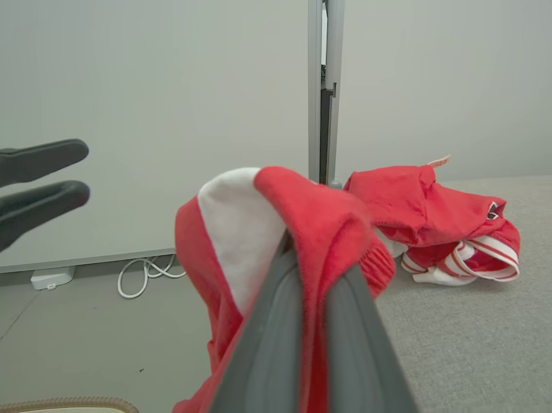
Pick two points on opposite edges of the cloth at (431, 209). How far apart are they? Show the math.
Real span ≈ 12.1 cm
Endpoints: (424, 165), (443, 284)
Span in pixels = √((443 − 424)² + (284 − 165)²) = 121 px
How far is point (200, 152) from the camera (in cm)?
70.6
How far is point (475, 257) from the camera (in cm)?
28.9
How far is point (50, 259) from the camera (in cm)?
75.1
